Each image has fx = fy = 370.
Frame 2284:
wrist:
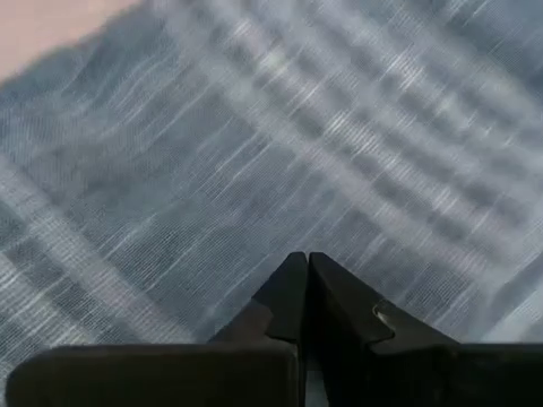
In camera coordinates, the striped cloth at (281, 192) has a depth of 12.4 centimeters.
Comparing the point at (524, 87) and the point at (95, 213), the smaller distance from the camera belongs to the point at (95, 213).
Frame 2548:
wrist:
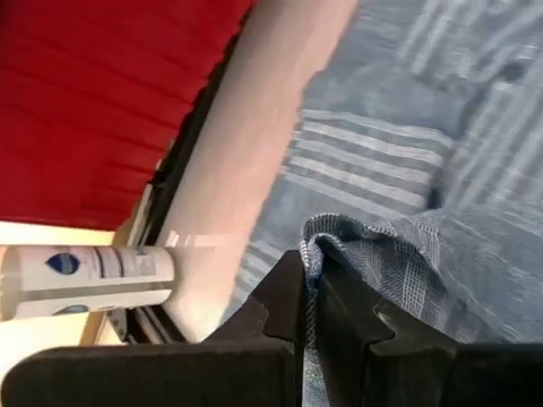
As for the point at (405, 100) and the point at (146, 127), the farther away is the point at (146, 127).
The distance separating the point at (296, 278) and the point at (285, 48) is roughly 34.1 centimeters.
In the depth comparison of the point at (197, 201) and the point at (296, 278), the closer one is the point at (296, 278).
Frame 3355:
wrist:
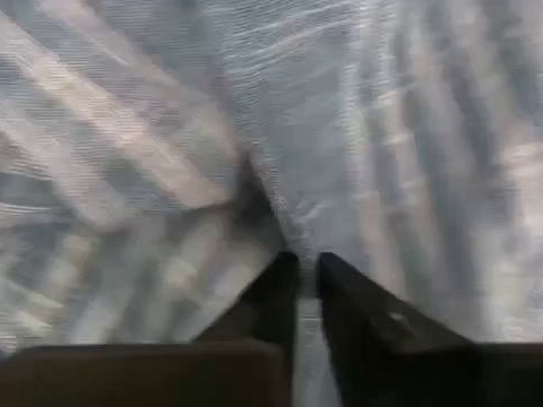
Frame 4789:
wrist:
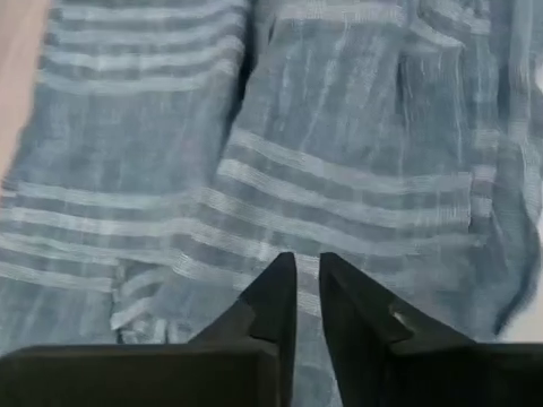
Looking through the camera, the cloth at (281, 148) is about 19.8 centimeters away.
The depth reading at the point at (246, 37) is 20.9 centimeters.
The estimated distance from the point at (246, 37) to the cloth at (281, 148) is 6.9 centimeters.
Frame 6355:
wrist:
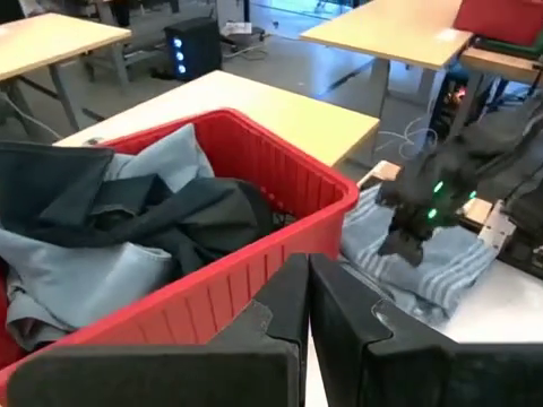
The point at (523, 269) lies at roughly 76.0 centimeters from the camera.
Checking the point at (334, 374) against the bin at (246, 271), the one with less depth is the point at (334, 374).
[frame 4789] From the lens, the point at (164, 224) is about 20.1 centimeters away.
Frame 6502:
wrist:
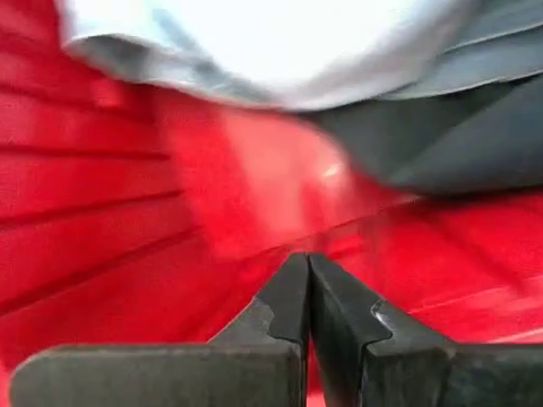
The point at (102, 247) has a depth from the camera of 15.8 centimeters.
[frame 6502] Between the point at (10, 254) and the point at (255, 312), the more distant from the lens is the point at (10, 254).
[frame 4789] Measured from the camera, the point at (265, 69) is 21.5 centimeters away.
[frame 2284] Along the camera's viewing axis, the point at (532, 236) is 12.9 centimeters out.
